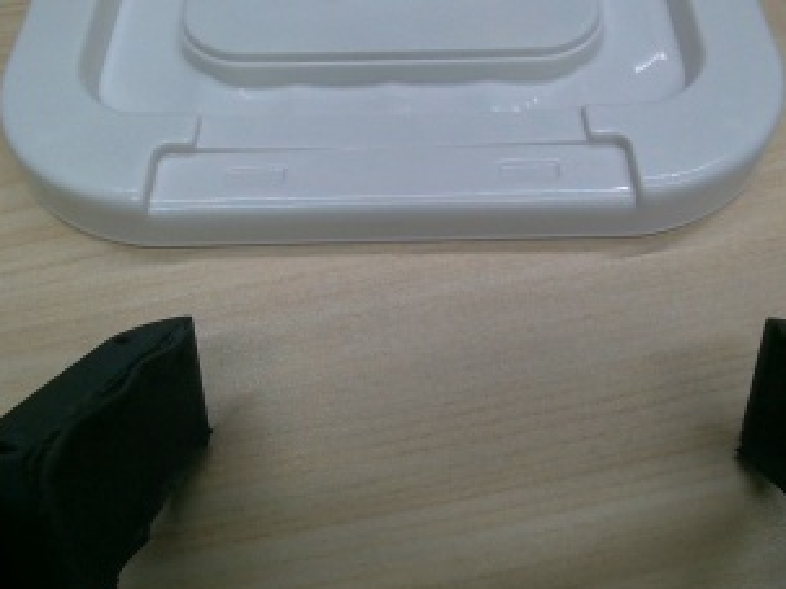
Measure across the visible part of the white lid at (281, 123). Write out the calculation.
Real size ≈ 15.7 cm
Edge pixels: (3, 123), (774, 123)
Size in the image = 774 - 3 = 771 px
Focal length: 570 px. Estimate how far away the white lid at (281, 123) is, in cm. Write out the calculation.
Depth = focal length · real size / size in the image = 570 · 15.7 / 771 = 11.6 cm
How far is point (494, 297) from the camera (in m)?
0.11
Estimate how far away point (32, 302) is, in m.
0.11
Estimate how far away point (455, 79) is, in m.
0.13
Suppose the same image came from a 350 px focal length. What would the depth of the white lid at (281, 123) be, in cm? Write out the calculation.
Depth = focal length · real size / size in the image = 350 · 15.7 / 771 = 7.1 cm
